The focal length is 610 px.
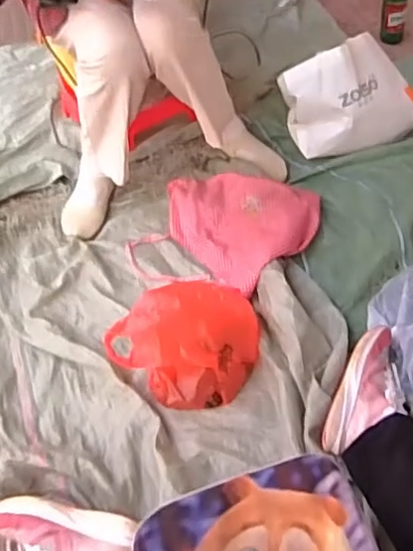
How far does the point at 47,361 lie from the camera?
123.5cm

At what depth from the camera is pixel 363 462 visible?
3.052 ft

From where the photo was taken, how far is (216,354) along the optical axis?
1.071 metres

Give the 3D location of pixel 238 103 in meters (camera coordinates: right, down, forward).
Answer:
(0.093, -0.458, 1.614)

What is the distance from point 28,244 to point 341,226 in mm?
693

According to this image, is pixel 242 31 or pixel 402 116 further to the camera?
pixel 242 31

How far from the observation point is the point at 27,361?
1.235 m

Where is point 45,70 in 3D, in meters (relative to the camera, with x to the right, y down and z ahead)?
(-0.469, -0.617, 1.924)

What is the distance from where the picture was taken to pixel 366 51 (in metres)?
1.344

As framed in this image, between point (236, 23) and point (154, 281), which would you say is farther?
point (236, 23)

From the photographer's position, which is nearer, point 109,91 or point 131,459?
point 131,459

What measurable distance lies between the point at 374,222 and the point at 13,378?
79.1cm

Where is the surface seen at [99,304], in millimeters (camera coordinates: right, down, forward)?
(-209, 58, 1303)

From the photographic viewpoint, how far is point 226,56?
178.7 cm

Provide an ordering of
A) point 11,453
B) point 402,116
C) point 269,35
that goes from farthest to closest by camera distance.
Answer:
1. point 269,35
2. point 402,116
3. point 11,453

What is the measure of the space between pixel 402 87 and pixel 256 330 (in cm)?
70.1

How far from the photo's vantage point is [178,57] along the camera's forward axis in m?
1.181

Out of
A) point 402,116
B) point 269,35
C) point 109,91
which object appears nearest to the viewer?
point 109,91

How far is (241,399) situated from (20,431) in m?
0.381

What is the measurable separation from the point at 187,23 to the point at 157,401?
0.706 metres

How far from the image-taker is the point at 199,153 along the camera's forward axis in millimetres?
1507

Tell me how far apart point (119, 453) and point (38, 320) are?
0.357 m

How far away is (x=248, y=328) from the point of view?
1.112 metres
